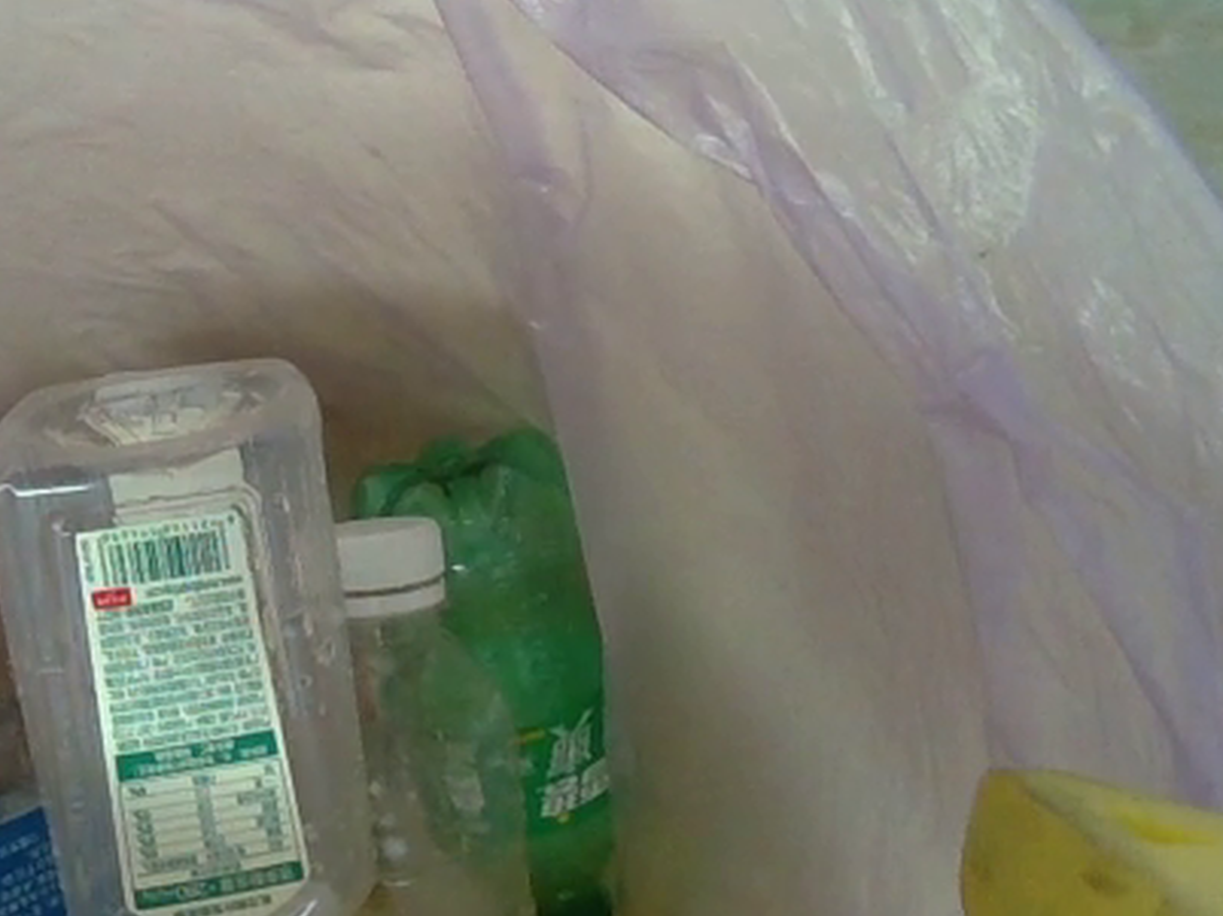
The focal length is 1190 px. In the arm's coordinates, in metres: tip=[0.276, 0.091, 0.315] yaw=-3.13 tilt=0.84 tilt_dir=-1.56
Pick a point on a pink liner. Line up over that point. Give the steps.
Pink liner: at (825, 41)
Spot straight below the gripper: (463, 871)
Error right in the picture ≈ 0.046 m
Error up in the picture ≈ 0.088 m
Picture right, in the arm's axes = (cos(yaw), sin(yaw)) = (cos(-3.13), sin(-3.13)) = (-1.000, -0.012)
Picture up, in the arm's axes = (-sin(yaw), cos(yaw)) = (0.012, -1.000)
Move = error right × picture right + error up × picture up = 0.046 × (-1.000, -0.012) + 0.088 × (0.012, -1.000) = (-0.045, -0.089) m
New position = tip + move = (0.276, 0.091) + (-0.045, -0.089) = (0.231, 0.002) m
Distance to move = √((-0.045)² + (-0.089)²) = 0.100 m
Lined up to begin with (within 0.02 m)? 0.100 ≥ 0.02, so no
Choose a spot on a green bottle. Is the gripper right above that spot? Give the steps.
Green bottle: at (521, 680)
Spot straight below the gripper: (463, 871)
Error right in the picture ≈ 0.017 m
Error up in the picture ≈ 0.047 m
Picture right, in the arm's axes = (cos(yaw), sin(yaw)) = (cos(-3.13), sin(-3.13)) = (-1.000, -0.012)
Picture up, in the arm's axes = (-sin(yaw), cos(yaw)) = (0.012, -1.000)
Move = error right × picture right + error up × picture up = 0.017 × (-1.000, -0.012) + 0.047 × (0.012, -1.000) = (-0.016, -0.047) m
New position = tip + move = (0.276, 0.091) + (-0.016, -0.047) = (0.260, 0.044) m
Distance to move = √((-0.016)² + (-0.047)²) = 0.050 m
Lined up (within 0.02 m)? 0.050 ≥ 0.02, so no
